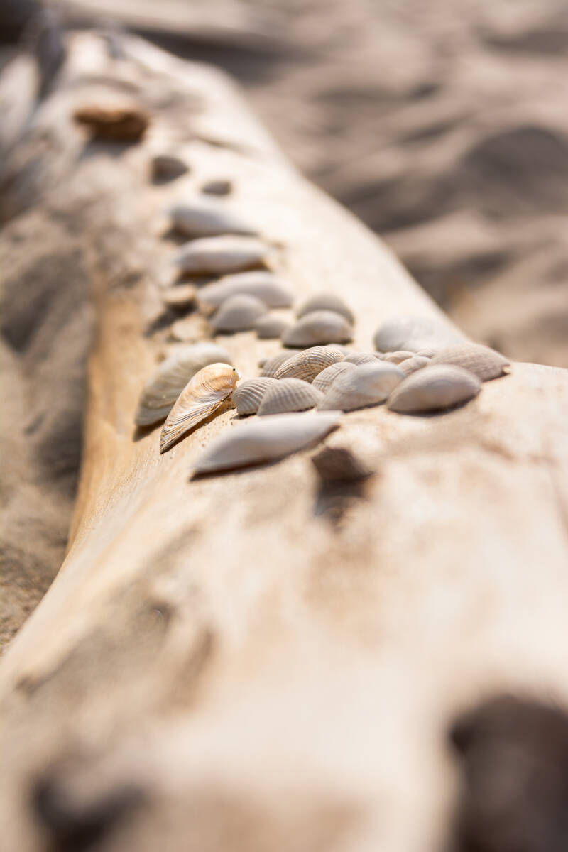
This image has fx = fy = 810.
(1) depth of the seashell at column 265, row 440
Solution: Roughly 12.5 in.
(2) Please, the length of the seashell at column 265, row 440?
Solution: Roughly 2.4 in.
